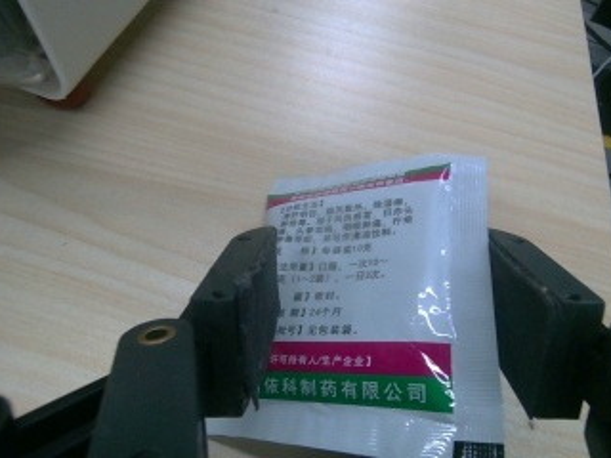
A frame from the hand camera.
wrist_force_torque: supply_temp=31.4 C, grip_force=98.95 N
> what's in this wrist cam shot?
A white sachet with Chinese text and magenta and green bands sits between two black gripper jaws over a light wood-grain table, with part of a white object at the top left.
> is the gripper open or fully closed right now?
It's open, with a gap between the two black jaws.
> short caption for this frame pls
Gripper jaws around a printed medicine sachet
> For the spot at pixel [440, 107] and the container at [77, 46], how much farther from the camera is the first? Reply in plain English.
I'd say 4.2 centimetres.
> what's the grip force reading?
98.95 N
> If you measured straight from the container at [77, 46] to the spot at pixel [474, 352] with a ruler, what would you get? Reply in plain English.
They're about 13.9 centimetres apart.
